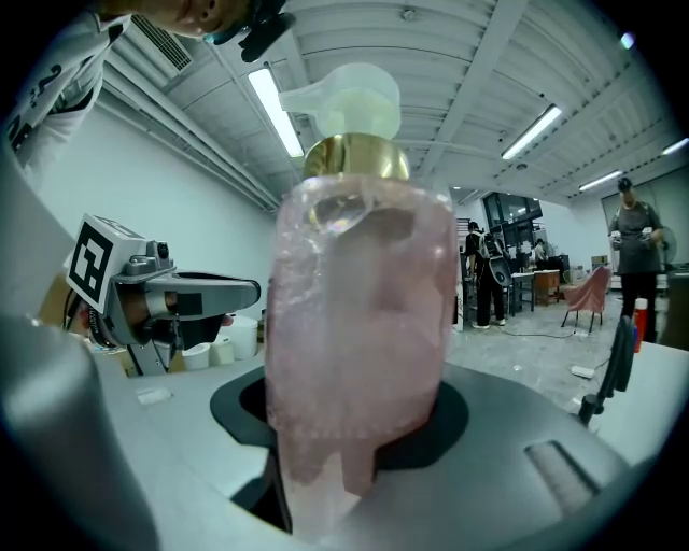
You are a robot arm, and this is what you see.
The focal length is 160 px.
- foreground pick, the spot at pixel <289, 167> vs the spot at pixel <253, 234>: spot at pixel <289, 167>
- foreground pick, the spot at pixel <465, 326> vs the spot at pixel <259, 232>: spot at pixel <465, 326>
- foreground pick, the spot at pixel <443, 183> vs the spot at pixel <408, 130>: spot at pixel <408, 130>
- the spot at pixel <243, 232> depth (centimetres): 258
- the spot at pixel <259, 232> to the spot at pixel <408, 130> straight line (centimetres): 309
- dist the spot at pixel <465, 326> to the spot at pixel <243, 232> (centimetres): 400
